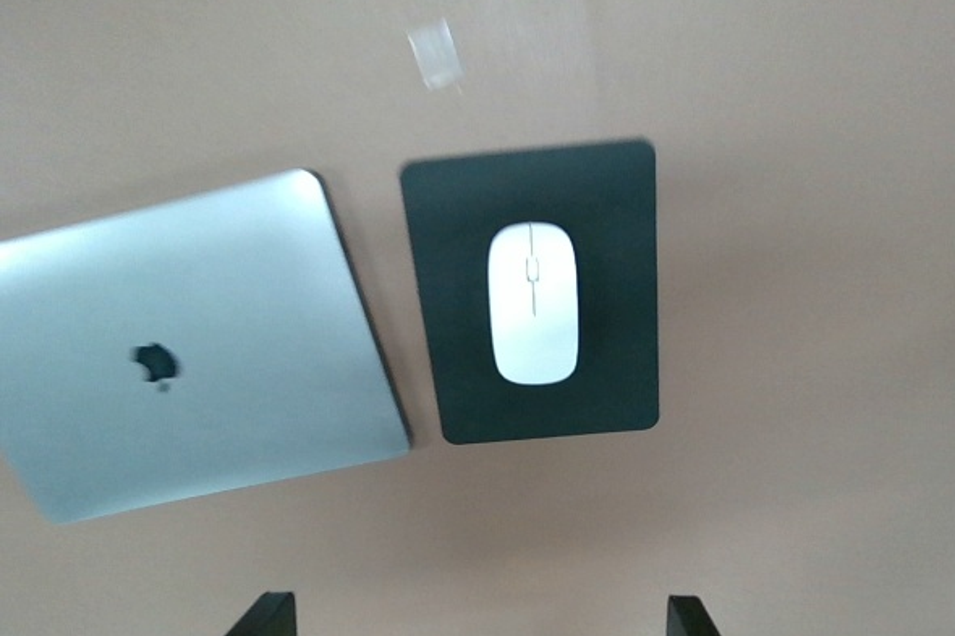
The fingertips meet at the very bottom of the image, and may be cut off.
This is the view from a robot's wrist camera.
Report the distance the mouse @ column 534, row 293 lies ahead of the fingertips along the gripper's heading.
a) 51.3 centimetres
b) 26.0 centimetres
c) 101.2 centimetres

b)

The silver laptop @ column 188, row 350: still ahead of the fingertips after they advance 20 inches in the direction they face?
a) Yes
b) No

b)

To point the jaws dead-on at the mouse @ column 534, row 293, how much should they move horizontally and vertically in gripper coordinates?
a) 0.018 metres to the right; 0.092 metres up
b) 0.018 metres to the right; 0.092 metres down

a)

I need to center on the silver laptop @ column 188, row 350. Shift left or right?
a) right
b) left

b)

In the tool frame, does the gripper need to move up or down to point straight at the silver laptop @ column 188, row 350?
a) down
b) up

b)

